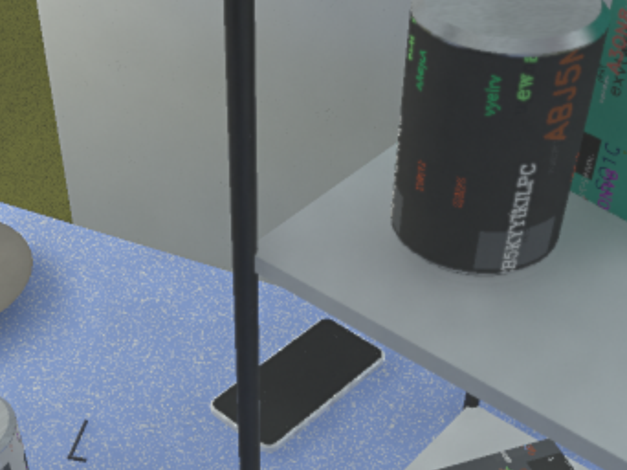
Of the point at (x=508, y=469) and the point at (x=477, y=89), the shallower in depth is the point at (x=477, y=89).
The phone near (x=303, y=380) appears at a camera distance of 811 mm.
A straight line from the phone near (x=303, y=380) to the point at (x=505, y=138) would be 450 mm long.
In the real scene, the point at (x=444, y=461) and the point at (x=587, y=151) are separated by 342 mm, point to point.
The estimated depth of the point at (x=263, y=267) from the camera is 449 mm.
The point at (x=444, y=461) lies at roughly 748 mm from the camera.
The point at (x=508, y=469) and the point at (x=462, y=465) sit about 31 mm from each other.
